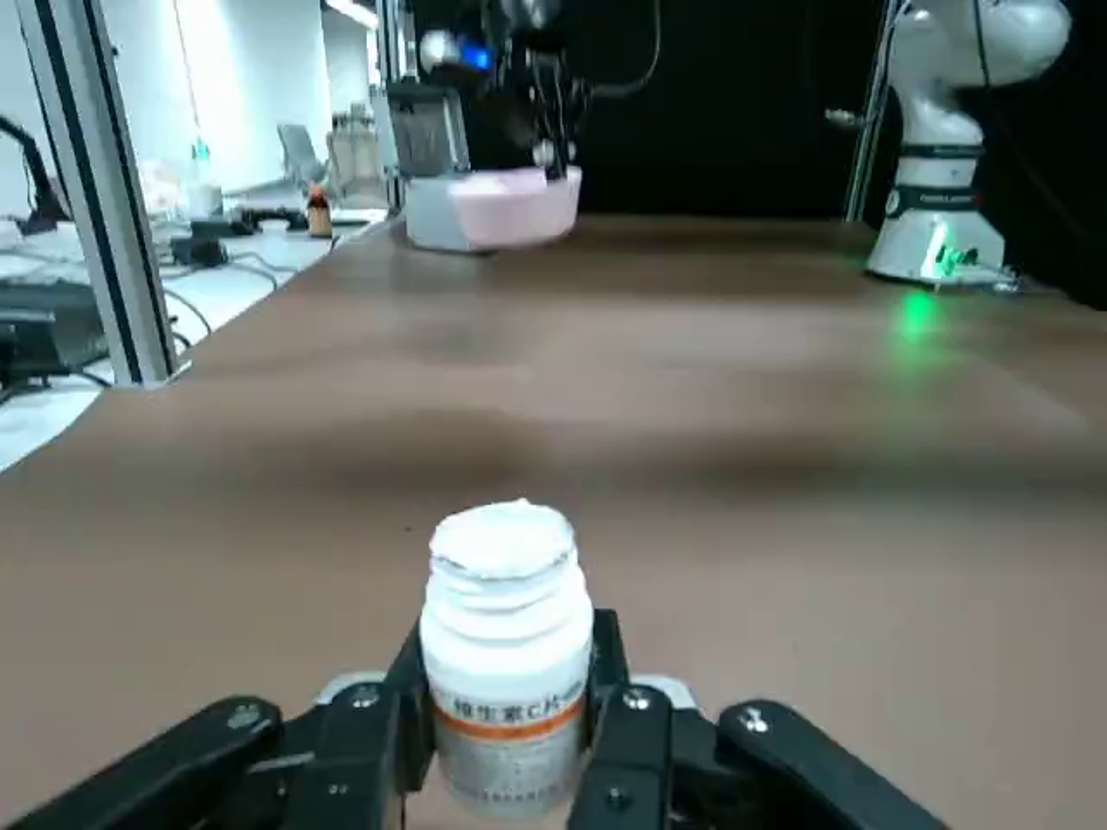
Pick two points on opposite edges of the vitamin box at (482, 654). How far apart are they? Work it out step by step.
Actual size ≈ 3.1 cm
Edge pixels: (422, 654), (590, 654)
Size in the image = 590 - 422 = 168 px
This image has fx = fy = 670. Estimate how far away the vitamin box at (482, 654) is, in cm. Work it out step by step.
Distance = focal length * actual size / size in the image = 670 * 3.1 / 168 = 12.4 cm
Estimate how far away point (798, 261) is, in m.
1.200
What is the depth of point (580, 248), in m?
1.279
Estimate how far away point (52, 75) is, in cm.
48.3
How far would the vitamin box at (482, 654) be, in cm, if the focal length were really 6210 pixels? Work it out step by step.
Distance = focal length * actual size / size in the image = 6210 * 3.1 / 168 = 114.6 cm
